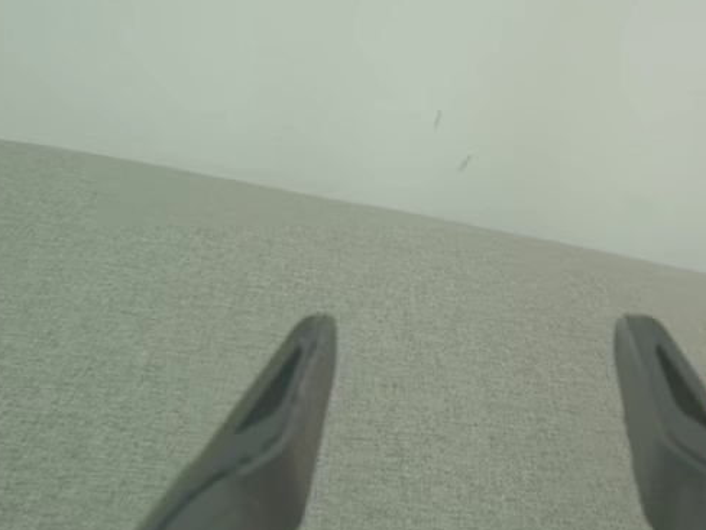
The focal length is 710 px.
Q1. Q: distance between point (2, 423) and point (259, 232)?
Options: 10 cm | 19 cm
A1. 19 cm

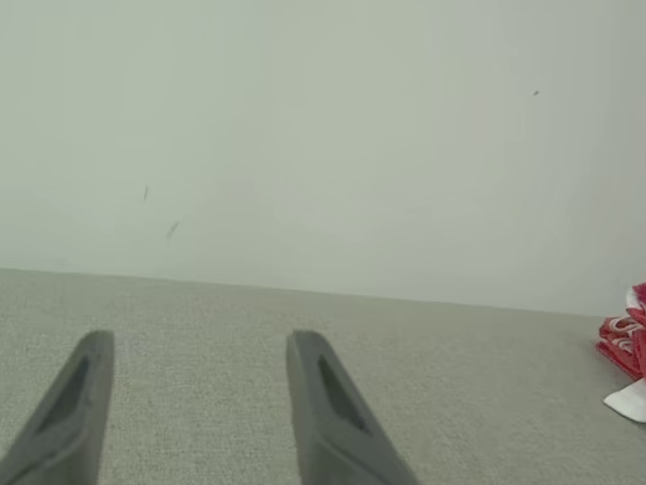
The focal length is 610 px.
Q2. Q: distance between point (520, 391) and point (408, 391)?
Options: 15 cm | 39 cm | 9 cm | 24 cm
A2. 9 cm

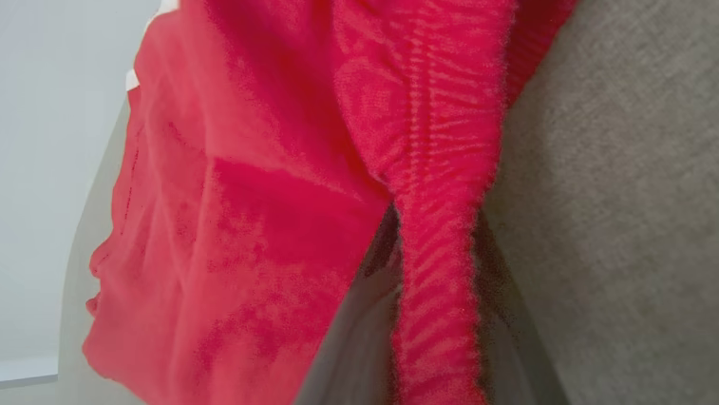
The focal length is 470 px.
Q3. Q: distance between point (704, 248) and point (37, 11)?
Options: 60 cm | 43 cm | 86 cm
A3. 60 cm

